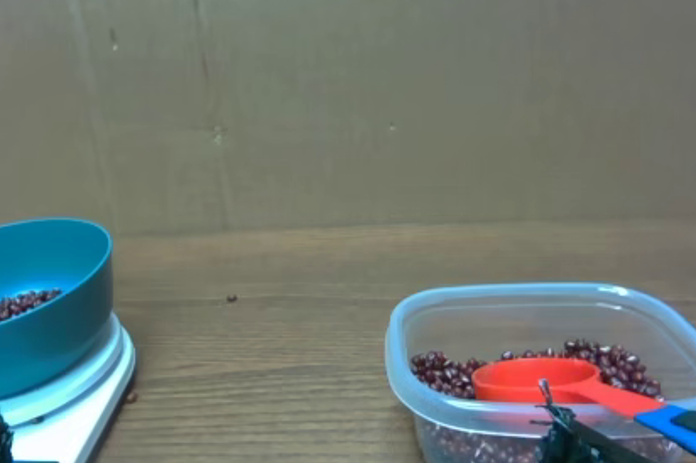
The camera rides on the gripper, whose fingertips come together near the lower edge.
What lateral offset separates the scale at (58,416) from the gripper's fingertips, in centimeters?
14.2 cm to the left

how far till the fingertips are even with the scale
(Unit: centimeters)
19.9 cm

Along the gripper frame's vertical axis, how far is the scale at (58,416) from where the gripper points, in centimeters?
17.4 cm down

